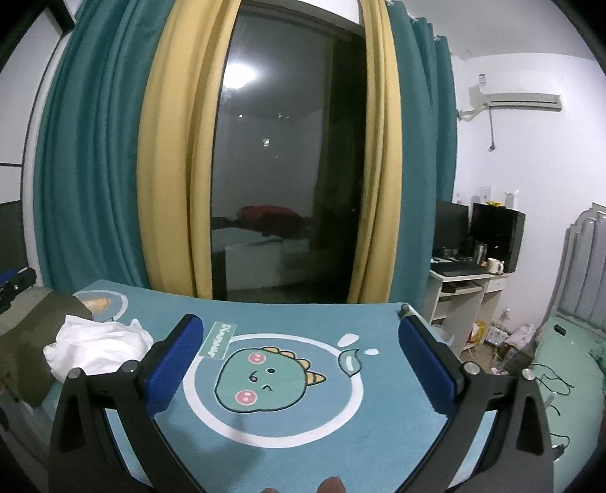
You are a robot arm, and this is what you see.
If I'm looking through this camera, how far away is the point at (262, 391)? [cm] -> Roughly 36.2 centimetres.
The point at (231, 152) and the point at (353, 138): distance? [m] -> It's about 0.640 metres.
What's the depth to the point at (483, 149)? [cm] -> Roughly 137.9 centimetres from the viewpoint.
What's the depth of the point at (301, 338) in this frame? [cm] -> Estimated at 53.5 centimetres.
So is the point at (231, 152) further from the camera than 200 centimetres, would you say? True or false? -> False.
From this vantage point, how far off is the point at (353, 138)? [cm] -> About 112.5 centimetres from the camera.
